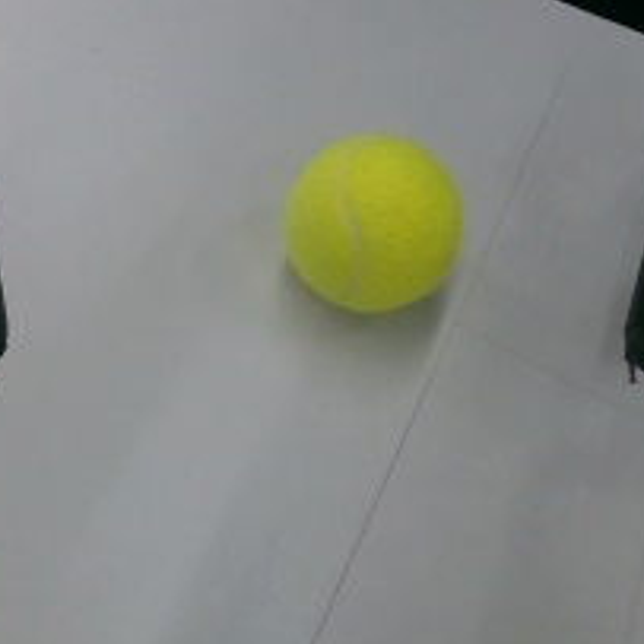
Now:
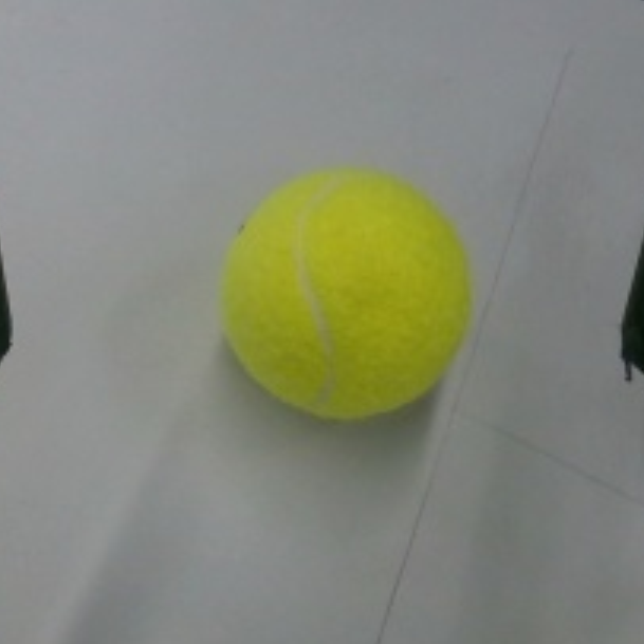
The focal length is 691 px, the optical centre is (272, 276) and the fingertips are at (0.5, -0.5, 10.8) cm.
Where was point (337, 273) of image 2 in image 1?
[364, 194]
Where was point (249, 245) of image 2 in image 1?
[304, 181]
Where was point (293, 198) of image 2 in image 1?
[335, 149]
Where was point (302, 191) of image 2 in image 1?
[342, 145]
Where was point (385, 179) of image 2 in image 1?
[401, 139]
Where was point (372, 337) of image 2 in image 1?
[387, 239]
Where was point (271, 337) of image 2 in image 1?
[317, 241]
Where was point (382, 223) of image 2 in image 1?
[396, 164]
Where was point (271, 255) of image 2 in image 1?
[320, 184]
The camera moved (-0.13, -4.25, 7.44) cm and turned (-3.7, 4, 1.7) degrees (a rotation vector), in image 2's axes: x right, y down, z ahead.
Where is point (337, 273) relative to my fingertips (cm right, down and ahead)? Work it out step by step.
Same point in image 1: (364, 194)
Lens distortion: small
Without the rotation = (364, 194) rotated by (3.7, -4, -1.7) degrees = (313, 147)
Parallax in y = 147 − 273 = -126 px
Pixels from centre = 147 − 276 = -129 px
Depth = (focal length × move down − pixels from centre × move ahead) ÷ parallax = (691 × (-4.25) − (-129) × 7.44) ÷ (-126) = (-2936.75 − (-959.76)) ÷ (-126) = -1976.99 ÷ (-126) = 15.7 cm
Right of the camera = (x − centre x) × depth ÷ focal length = (337 − 272) × 15.7 ÷ 691 = 1.5 cm
Down from the camera = (y − centre y) × depth ÷ focal length = (273 − 276) × 15.7 ÷ 691 = -0.1 cm
Offset = (right, down, depth) − fingertips = (1.5, -0.1, 15.7) − (0.5, -0.5, 10.8) = (1.0, 0.4, 4.9) cm
Between the fingers? no
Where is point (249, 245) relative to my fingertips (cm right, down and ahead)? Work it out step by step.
Same point in image 1: (304, 181)
Lens distortion: small
Without the rotation = (304, 181) rotated by (3.7, -4, -1.7) degrees = (252, 135)
Parallax in y = 135 − 245 = -110 px
Pixels from centre = 135 − 276 = -141 px
Depth = (focal length × move down − pixels from centre × move ahead) ÷ parallax = (691 × (-4.25) − (-141) × 7.44) ÷ (-110) = (-2936.75 − (-1049.04)) ÷ (-110) = -1887.71 ÷ (-110) = 17.2 cm
Right of the camera = (x − centre x) × depth ÷ focal length = (249 − 272) × 17.2 ÷ 691 = -0.6 cm
Down from the camera = (y − centre y) × depth ÷ focal length = (245 − 276) × 17.2 ÷ 691 = -0.8 cm
Offset = (right, down, depth) − fingertips = (-0.6, -0.8, 17.2) − (0.5, -0.5, 10.8) = (-1.1, -0.3, 6.4) cm
Between the fingers? no
